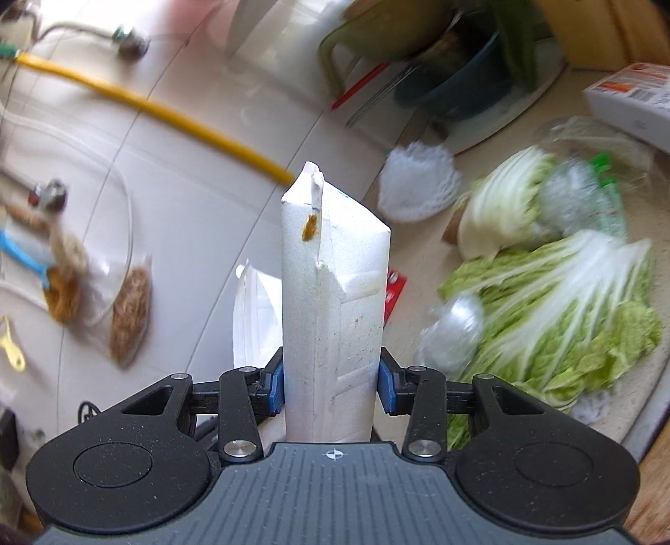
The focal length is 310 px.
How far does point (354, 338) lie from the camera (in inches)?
4.18

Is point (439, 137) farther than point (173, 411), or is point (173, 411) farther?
point (439, 137)

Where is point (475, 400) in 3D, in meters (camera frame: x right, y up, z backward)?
(0.042, -0.035, -0.082)

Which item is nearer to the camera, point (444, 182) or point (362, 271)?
point (362, 271)

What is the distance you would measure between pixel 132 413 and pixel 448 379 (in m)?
0.201

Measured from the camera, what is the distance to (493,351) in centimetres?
19.4

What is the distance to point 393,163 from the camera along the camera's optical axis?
0.318 m

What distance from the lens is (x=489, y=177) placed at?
22.8 centimetres

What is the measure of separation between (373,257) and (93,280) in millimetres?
463

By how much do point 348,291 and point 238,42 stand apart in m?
0.421

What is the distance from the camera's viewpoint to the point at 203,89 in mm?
356

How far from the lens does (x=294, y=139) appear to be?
422 mm

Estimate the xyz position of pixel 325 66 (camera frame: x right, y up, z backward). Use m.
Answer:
(-0.012, 0.285, -0.341)

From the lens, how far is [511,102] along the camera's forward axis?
0.959 feet

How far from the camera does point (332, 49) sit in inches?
12.78

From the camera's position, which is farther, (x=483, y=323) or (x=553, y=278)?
(x=483, y=323)

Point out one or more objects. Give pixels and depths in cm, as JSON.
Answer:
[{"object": "counter", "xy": [423, 252], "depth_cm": 36.4}, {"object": "closed foam box", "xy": [333, 302], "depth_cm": 9.8}]
